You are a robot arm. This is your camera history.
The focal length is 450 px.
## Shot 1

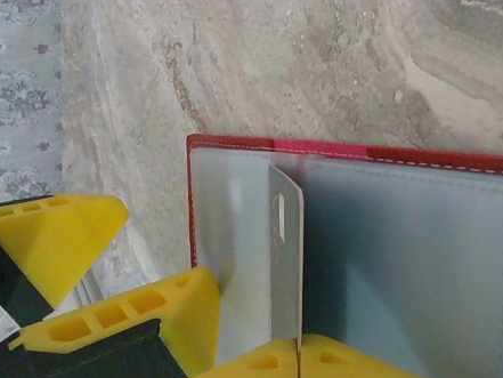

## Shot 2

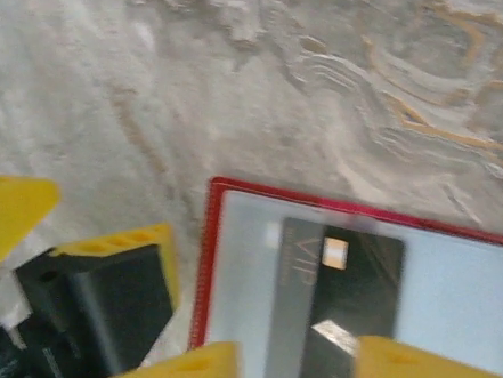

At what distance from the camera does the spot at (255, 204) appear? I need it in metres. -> Approx. 0.207 m
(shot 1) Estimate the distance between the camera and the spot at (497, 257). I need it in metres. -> Approx. 0.075 m
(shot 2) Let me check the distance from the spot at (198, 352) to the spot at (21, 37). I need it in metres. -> Approx. 0.317 m
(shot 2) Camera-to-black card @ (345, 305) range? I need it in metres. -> Approx. 0.179 m
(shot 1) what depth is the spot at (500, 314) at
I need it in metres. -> Approx. 0.076 m
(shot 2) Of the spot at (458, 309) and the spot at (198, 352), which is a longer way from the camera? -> The spot at (458, 309)
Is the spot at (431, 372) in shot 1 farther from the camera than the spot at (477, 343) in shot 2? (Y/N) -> N
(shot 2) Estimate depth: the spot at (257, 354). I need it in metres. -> Approx. 0.206 m
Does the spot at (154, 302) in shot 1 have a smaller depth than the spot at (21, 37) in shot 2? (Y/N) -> Y
